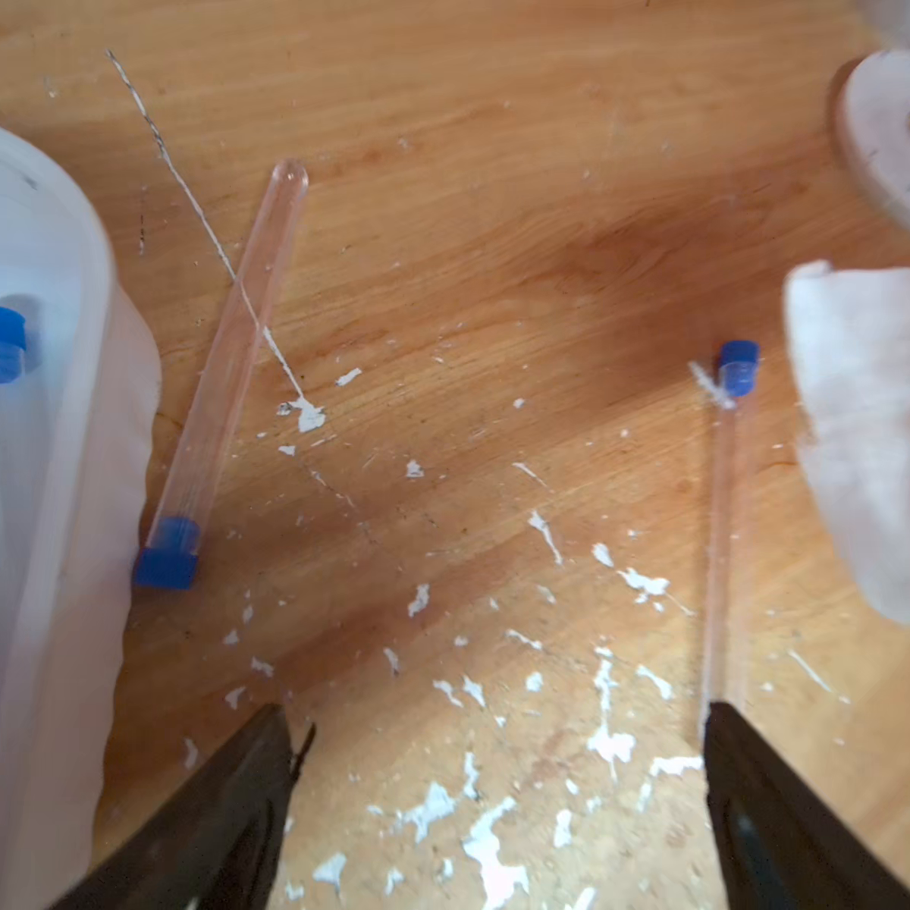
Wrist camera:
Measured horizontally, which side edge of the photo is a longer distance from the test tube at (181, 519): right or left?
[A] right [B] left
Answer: [A]
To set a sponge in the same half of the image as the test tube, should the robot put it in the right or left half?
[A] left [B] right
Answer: [A]
